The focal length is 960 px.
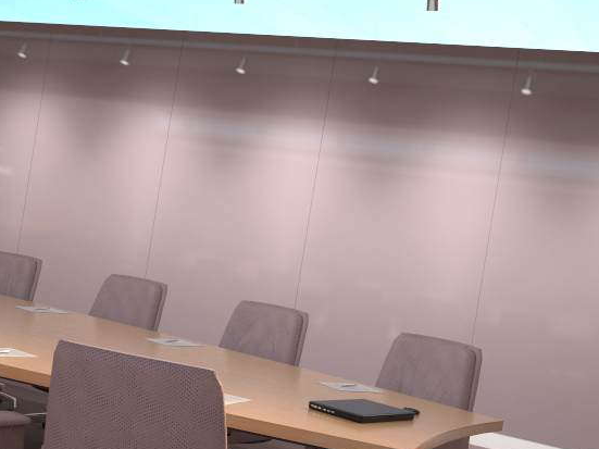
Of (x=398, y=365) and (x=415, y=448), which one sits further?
(x=398, y=365)

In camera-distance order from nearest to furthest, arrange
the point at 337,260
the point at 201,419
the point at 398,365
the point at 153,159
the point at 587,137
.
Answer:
the point at 201,419 → the point at 398,365 → the point at 587,137 → the point at 337,260 → the point at 153,159

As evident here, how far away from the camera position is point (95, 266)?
9.04m

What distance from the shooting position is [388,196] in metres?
7.74

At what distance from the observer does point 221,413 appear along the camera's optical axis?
2.45 metres

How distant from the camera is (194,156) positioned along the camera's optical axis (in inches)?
340

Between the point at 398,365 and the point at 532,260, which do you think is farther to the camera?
the point at 532,260

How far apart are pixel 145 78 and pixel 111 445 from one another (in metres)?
6.84

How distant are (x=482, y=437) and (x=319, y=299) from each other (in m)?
1.74

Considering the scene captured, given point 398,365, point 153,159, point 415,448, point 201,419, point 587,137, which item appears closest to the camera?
point 201,419

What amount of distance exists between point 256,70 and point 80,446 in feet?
20.4

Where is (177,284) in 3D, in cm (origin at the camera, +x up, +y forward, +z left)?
(-53, 860, 108)

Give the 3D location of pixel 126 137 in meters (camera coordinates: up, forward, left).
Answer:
(0.80, 9.01, 1.60)

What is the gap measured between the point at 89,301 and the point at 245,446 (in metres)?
3.53

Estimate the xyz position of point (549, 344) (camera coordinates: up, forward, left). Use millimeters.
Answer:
(-883, 7041, -1846)

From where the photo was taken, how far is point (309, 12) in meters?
8.62

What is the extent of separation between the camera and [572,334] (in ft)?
22.9

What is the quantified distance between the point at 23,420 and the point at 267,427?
0.79 metres

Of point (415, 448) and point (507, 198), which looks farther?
point (507, 198)

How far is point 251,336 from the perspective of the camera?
507 centimetres

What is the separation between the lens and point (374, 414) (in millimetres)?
3164

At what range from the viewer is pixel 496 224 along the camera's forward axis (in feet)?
24.0

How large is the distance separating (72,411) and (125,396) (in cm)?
18
